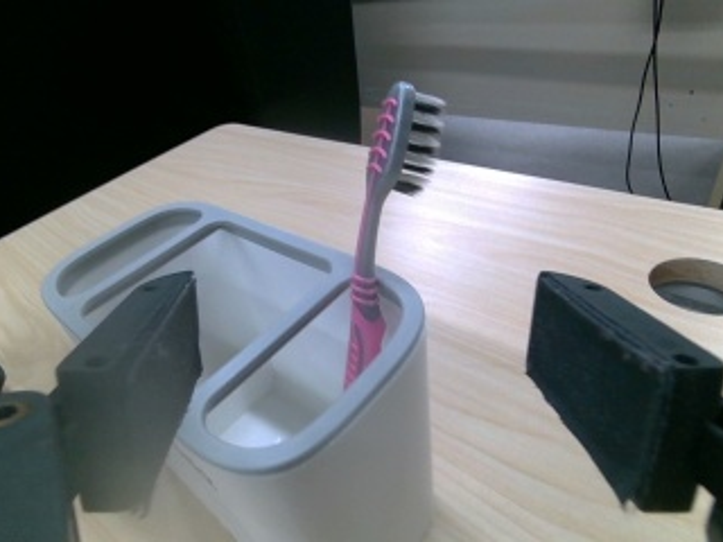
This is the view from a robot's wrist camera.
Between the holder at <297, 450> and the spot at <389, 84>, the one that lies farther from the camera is the spot at <389, 84>.
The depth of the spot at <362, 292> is 15 centimeters.
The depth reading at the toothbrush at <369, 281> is 15 centimeters.
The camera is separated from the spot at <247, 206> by 45 centimeters.
